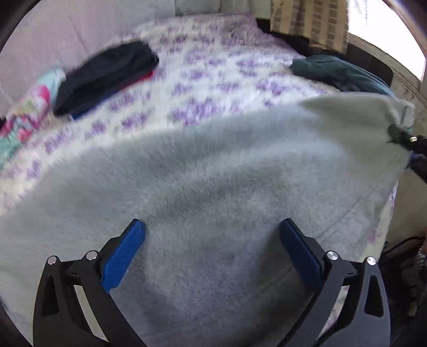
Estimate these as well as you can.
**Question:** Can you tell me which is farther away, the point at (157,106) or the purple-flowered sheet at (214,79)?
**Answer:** purple-flowered sheet at (214,79)

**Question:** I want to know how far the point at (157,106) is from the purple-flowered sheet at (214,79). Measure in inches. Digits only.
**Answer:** 5.3

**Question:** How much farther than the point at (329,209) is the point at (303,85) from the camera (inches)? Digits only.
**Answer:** 6.2

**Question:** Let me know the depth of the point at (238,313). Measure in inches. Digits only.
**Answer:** 3.0

